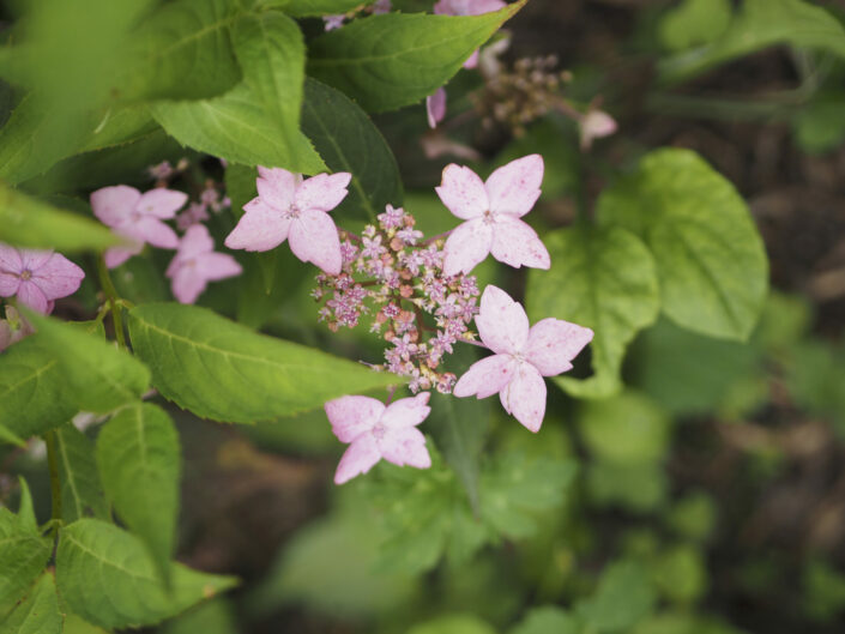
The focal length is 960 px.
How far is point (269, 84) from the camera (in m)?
0.184
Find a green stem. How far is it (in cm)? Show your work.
Position in the image: (112, 301)
Edge pixels: (100, 255), (125, 349)
Apparent size = sqrt((125 - 100)^2 + (349 - 255)^2) = 97 px
Actual size: about 2.2 cm
Distance = focal length * actual size / apparent size = 960 * 2.2 / 97 = 21.8 cm
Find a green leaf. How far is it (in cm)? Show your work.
Position in the image: (237, 366)
Edge pixels: (132, 342), (393, 382)
Apparent size = sqrt((393 - 132)^2 + (382 - 342)^2) = 264 px
Actual size: about 5.3 cm
Distance = focal length * actual size / apparent size = 960 * 5.3 / 264 = 19.3 cm
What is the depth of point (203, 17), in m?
0.186
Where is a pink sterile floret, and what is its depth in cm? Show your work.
Position in the image: (519, 356)
Edge pixels: (508, 412), (521, 307)
Apparent size = sqrt((521 - 508)^2 + (412 - 307)^2) = 106 px
Actual size: about 2.3 cm
Distance = focal length * actual size / apparent size = 960 * 2.3 / 106 = 20.8 cm
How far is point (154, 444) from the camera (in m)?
0.184
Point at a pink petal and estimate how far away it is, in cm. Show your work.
Position in the image: (555, 345)
Edge pixels: (529, 360), (589, 328)
Apparent size = sqrt((589 - 529)^2 + (360 - 328)^2) = 68 px
Actual size: about 1.5 cm
Distance = focal length * actual size / apparent size = 960 * 1.5 / 68 = 21.2 cm
